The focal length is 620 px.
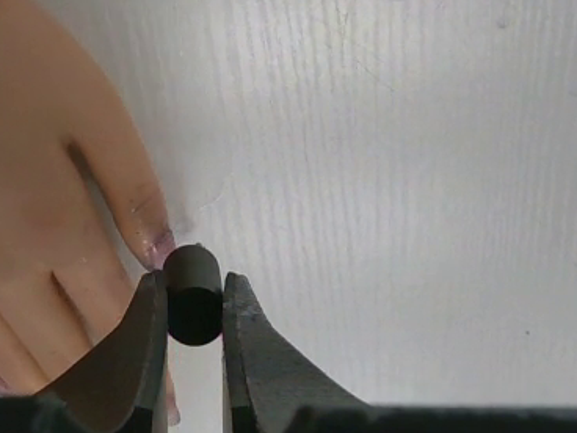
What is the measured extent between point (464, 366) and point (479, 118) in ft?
0.32

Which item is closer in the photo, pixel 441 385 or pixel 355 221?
pixel 355 221

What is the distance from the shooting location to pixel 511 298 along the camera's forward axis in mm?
244

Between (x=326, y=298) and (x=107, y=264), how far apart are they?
0.272 ft

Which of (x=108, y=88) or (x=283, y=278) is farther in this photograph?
(x=283, y=278)

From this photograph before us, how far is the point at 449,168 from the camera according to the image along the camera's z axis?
218mm

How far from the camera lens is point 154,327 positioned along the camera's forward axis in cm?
10.6

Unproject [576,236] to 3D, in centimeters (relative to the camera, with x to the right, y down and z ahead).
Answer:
(10.4, 0.7, 24.0)

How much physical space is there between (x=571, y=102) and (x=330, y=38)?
88 mm

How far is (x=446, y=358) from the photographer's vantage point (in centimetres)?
24.8

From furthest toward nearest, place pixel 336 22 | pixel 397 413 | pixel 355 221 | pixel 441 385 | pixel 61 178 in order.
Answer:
pixel 441 385 > pixel 355 221 > pixel 336 22 > pixel 61 178 > pixel 397 413

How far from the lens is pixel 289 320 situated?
22.6 centimetres

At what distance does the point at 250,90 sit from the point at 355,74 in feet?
0.11

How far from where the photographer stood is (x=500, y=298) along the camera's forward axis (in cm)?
24.3

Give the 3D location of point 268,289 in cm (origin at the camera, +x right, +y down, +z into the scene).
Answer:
(-0.7, 2.6, 21.9)

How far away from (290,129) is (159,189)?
47 millimetres

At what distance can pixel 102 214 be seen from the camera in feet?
0.62

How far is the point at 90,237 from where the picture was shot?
0.568 ft

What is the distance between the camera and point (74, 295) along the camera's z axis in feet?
0.59

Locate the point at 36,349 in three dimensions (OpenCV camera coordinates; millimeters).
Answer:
(-79, 42, 184)

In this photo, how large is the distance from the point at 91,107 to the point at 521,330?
18.3cm

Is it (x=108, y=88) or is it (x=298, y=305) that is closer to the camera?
(x=108, y=88)

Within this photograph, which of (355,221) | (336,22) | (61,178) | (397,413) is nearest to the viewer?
(397,413)
